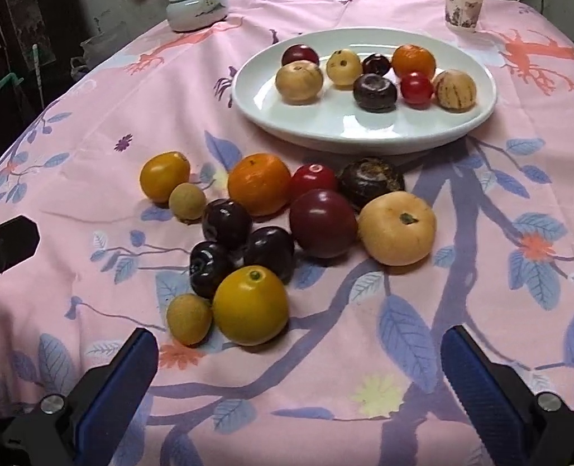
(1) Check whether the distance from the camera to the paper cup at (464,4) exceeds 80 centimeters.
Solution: No.
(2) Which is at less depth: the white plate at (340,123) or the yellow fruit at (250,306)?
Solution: yellow fruit
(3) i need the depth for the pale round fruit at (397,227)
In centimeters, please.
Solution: 18.0
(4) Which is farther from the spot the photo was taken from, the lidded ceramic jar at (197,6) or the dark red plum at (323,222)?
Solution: lidded ceramic jar
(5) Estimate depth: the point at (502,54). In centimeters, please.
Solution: 34.3
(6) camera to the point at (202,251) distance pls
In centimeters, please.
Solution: 19.2
